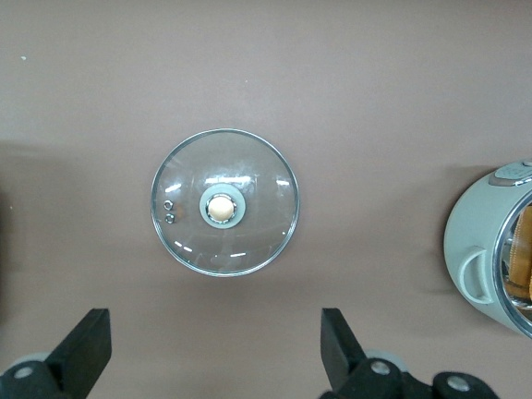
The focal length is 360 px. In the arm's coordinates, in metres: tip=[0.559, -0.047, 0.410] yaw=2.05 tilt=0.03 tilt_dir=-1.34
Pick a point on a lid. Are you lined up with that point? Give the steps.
Lid: pixel (227, 205)
Spot straight below the gripper: (240, 200)
Error right in the picture ≈ -0.019 m
Error up in the picture ≈ -0.004 m
Picture right, in the arm's axes = (cos(yaw), sin(yaw)) = (cos(2.05), sin(2.05)) = (-0.461, 0.887)
Picture up, in the arm's axes = (-sin(yaw), cos(yaw)) = (-0.887, -0.461)
Move = error right × picture right + error up × picture up = -0.019 × (-0.461, 0.887) + (-0.004) × (-0.887, -0.461) = (0.012, -0.015) m
Goal = tip + move = (0.559, -0.047) + (0.012, -0.015) = (0.571, -0.062) m
Length of the move = √(0.012² + (-0.015)²) = 0.019 m
Lined up (within 0.02 m)? 0.019 < 0.02, so yes
